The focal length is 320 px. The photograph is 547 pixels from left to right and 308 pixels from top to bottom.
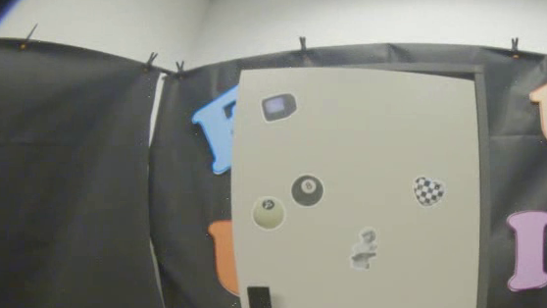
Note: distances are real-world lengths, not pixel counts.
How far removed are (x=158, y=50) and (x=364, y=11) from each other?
0.948m

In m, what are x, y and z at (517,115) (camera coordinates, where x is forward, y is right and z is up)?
(0.828, 0.756, 0.191)

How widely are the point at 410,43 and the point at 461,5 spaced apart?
35.7cm

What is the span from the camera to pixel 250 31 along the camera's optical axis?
1.476 metres

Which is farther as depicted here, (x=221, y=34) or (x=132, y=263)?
(x=221, y=34)

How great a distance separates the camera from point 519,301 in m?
0.655

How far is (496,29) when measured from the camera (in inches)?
38.19

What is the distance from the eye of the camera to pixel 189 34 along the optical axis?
5.258 ft

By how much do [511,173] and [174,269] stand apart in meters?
1.275

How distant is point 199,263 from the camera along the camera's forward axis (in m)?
1.144

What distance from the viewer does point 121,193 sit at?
1191 mm

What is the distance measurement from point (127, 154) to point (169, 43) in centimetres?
66.8

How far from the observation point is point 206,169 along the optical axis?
49.23 inches

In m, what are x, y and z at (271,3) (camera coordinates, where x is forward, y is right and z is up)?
(1.511, -0.093, 0.895)

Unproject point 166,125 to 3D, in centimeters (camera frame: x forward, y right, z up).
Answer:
(136.8, -47.6, 16.5)

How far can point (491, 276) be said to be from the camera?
0.721m

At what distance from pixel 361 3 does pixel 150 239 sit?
56.14 inches

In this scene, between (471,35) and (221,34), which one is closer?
(471,35)

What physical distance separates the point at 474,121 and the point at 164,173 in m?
1.166

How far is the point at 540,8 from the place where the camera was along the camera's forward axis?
91.3 centimetres
